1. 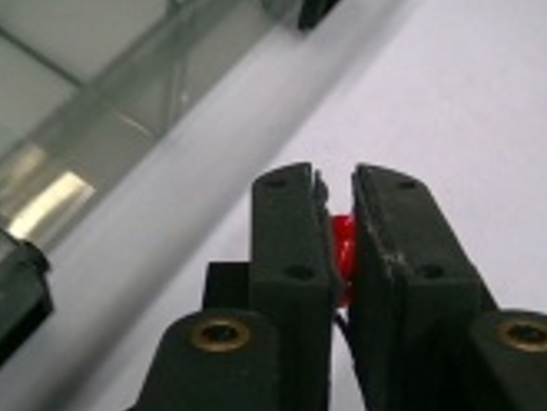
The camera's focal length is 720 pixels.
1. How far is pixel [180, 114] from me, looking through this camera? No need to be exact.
6in.
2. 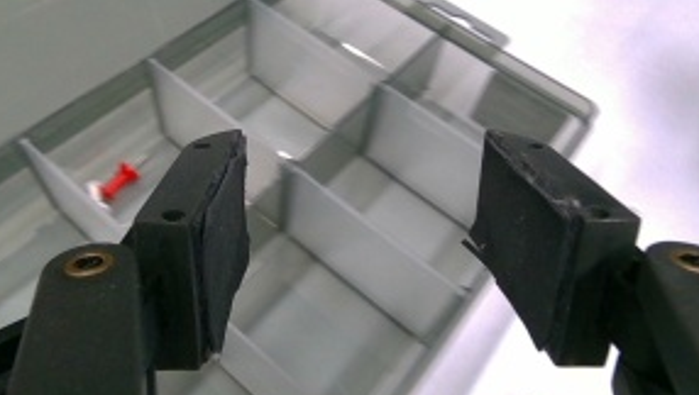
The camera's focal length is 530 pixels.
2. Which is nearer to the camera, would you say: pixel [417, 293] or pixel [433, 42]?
Pixel [417, 293].
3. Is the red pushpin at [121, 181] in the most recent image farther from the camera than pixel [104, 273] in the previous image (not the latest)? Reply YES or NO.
YES.
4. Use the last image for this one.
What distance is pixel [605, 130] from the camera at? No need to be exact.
10in.
